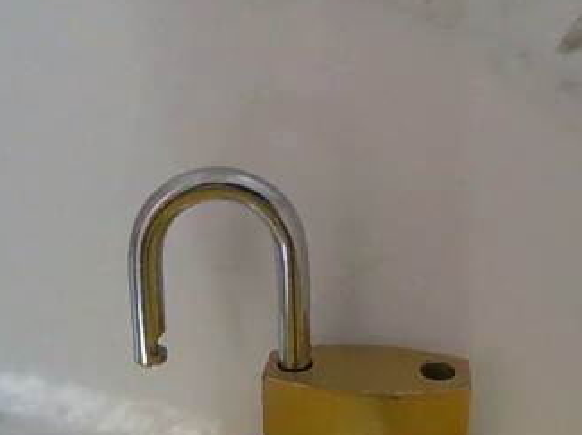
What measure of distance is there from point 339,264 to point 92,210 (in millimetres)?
34

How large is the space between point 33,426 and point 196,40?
0.198ft

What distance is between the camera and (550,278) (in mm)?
87

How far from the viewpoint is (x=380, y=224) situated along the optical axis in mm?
89

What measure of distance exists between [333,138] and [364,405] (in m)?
0.03

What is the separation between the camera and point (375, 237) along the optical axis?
0.294 ft

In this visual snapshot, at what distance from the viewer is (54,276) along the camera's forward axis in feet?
0.33

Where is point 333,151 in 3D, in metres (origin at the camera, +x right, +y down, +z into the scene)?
(0.006, -0.008, 0.088)

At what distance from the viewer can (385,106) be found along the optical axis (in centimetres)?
8.6

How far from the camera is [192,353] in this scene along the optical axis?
0.321ft

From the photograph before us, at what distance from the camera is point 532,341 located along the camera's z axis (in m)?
0.09

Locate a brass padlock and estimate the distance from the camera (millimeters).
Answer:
(364, 425), 81 millimeters

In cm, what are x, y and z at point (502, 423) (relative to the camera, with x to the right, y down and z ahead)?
(2.8, 2.7, 9.2)

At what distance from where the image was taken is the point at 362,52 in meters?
0.09
